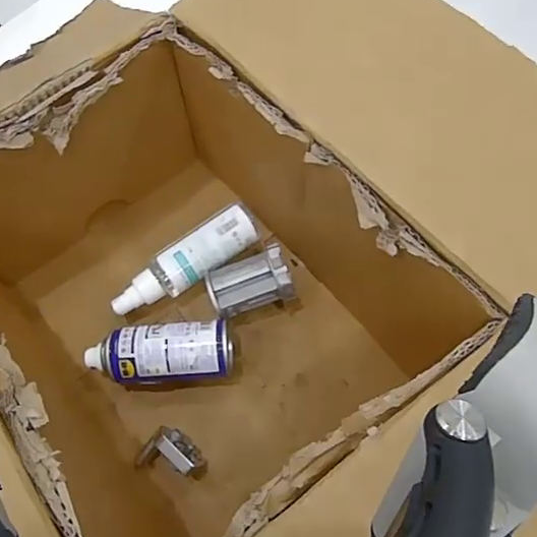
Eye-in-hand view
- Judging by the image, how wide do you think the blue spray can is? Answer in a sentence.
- Side to side, the width of the blue spray can is about 4.6 centimeters.
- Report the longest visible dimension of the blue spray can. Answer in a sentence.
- The physical length of the blue spray can comes to roughly 11.8 centimeters.
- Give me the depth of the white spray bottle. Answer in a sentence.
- Looking through the camera, the white spray bottle is about 40.5 centimeters away.
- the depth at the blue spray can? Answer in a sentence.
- Looking through the camera, the blue spray can is about 37.0 centimeters away.
